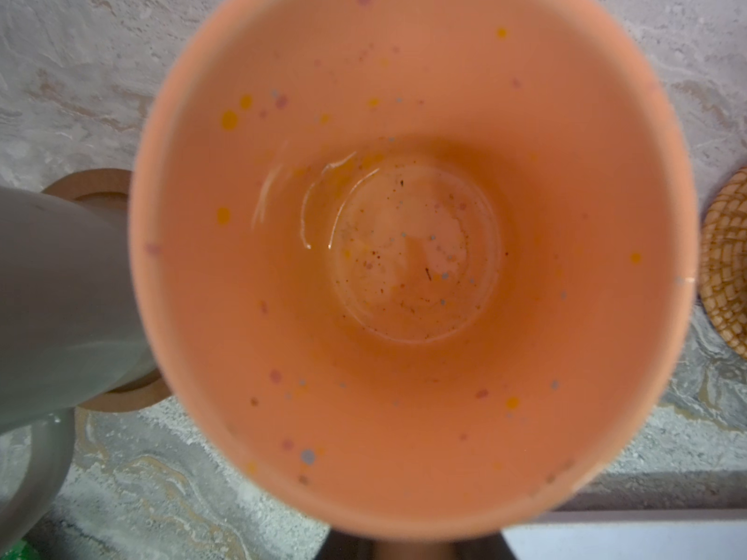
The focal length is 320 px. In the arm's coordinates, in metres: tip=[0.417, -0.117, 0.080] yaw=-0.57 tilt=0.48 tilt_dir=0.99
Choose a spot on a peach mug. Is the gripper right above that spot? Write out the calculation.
Peach mug: at (408, 242)
Spot straight below the gripper: (414, 381)
Gap right in the image ≈ -0.003 m
Gap up in the image ≈ 0.064 m
Image right, in the arm's axes = (cos(yaw), sin(yaw)) = (cos(-0.57), sin(-0.57)) = (0.842, -0.540)
Image up, in the arm's axes = (-sin(yaw), cos(yaw)) = (0.540, 0.842)
Move = gap right × image right + gap up × image up = -0.003 × (0.842, -0.540) + 0.064 × (0.540, 0.842) = (0.032, 0.056) m
Goal = tip + move = (0.417, -0.117) + (0.032, 0.056) = (0.449, -0.061) m
Length of the move = √(0.032² + 0.056²) = 0.064 m
Lined up (within 0.02 m)? 0.064 ≥ 0.02, so no
